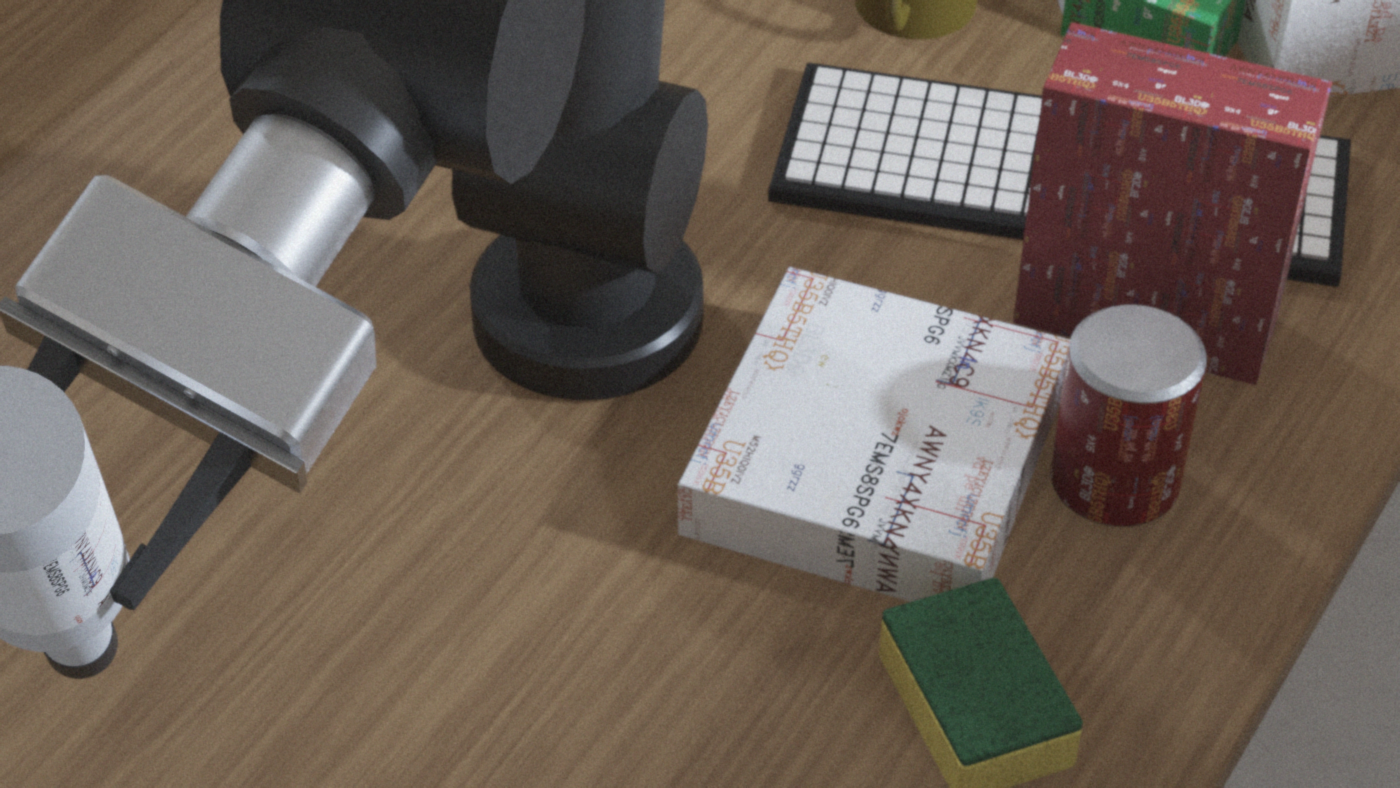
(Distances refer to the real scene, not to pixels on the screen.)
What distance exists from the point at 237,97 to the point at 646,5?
41.2 cm

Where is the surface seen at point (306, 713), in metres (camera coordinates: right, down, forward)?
(-0.208, 0.169, 1.372)

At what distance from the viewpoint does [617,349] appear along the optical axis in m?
1.510

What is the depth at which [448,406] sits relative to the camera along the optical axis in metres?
1.526

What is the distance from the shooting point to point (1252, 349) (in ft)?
4.989

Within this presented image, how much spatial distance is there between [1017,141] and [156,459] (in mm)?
580

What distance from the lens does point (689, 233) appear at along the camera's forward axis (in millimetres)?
1630

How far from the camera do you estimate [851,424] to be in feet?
4.782

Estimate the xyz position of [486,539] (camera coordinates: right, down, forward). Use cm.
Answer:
(-12.0, 8.2, 145.6)

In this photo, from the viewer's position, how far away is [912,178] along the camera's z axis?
164.1cm

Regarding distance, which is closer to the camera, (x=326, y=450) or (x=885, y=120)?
(x=326, y=450)

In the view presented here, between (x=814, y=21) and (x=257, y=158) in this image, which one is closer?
(x=257, y=158)

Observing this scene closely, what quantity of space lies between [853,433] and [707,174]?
0.928ft

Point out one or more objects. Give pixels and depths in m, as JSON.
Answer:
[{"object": "sponge", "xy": [979, 687], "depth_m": 1.338}, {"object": "can", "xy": [1127, 414], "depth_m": 1.393}]

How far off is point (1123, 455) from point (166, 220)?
61.5 cm

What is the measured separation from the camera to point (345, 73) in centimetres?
100.6

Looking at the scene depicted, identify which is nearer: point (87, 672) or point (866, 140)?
point (87, 672)

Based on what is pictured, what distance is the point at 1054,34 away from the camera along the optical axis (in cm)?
176.9
